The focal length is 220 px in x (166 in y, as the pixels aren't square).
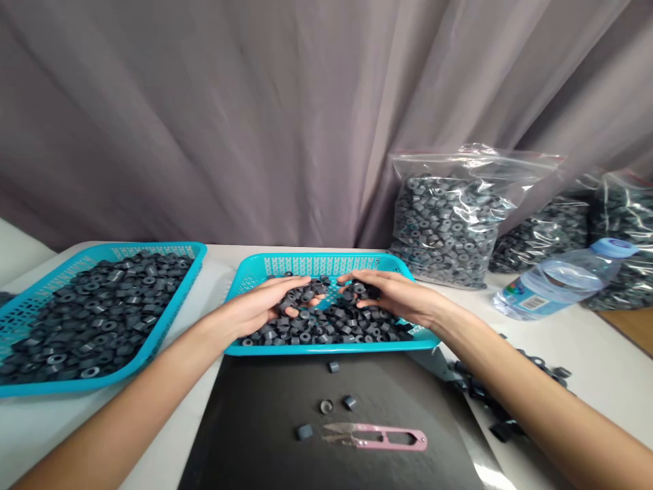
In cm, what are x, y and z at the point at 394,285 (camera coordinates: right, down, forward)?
(8.3, 6.6, 26.9)

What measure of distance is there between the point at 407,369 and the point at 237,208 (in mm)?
437

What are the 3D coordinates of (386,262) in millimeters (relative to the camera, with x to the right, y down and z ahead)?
(108, 43, 397)

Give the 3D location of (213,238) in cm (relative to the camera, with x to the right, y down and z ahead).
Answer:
(-25.9, -2.0, 48.6)

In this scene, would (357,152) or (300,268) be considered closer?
(357,152)

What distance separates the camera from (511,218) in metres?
0.45

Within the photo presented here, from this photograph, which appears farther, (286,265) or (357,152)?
(286,265)

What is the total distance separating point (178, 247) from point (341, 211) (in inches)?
12.59

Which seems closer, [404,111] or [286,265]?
[404,111]

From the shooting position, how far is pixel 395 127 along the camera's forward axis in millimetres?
324

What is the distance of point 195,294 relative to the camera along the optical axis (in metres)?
0.37

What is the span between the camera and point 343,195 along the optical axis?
0.38m

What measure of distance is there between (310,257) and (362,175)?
202 mm

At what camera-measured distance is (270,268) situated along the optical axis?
39.9cm

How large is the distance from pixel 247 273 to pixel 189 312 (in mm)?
117

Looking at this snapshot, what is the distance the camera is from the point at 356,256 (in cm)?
39.3

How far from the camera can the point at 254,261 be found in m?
0.36

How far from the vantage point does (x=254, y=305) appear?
23.8 cm

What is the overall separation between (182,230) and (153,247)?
3.28 inches

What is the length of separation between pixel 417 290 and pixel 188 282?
32.3 cm

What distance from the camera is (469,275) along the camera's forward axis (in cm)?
37.1
